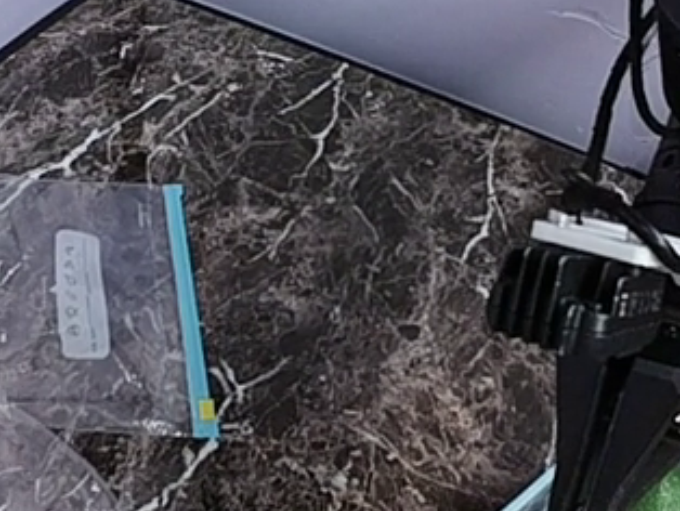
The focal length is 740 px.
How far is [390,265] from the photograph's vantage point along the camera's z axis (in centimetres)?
58.7

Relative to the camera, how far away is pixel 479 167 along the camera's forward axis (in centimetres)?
68.4

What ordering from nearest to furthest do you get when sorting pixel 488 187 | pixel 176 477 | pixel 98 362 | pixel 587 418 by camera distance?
pixel 587 418
pixel 176 477
pixel 98 362
pixel 488 187

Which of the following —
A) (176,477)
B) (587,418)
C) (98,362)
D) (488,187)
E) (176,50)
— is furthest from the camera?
(176,50)

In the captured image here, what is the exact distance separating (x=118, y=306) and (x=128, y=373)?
0.06m

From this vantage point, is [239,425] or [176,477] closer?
[176,477]

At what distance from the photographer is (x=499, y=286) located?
0.613 feet

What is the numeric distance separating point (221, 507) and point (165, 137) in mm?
336

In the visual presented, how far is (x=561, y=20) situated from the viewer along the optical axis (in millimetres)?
711

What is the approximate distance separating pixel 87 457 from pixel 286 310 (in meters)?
0.18

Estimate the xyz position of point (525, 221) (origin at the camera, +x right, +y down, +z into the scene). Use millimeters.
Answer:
(164, -29, 646)

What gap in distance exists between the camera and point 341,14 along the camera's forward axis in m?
0.81

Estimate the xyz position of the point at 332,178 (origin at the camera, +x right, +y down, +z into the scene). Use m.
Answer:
(-0.007, -0.066, 0.642)

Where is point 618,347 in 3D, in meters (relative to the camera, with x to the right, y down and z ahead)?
(0.071, 0.025, 0.182)

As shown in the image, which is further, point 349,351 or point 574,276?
point 349,351

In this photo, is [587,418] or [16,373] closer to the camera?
[587,418]

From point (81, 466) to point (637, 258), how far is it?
0.35 metres

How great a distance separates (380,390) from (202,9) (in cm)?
48.6

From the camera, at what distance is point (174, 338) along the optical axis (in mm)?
503

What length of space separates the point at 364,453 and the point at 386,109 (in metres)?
0.37

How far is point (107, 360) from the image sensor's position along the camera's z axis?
476 millimetres

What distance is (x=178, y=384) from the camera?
479mm

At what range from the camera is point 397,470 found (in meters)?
0.47
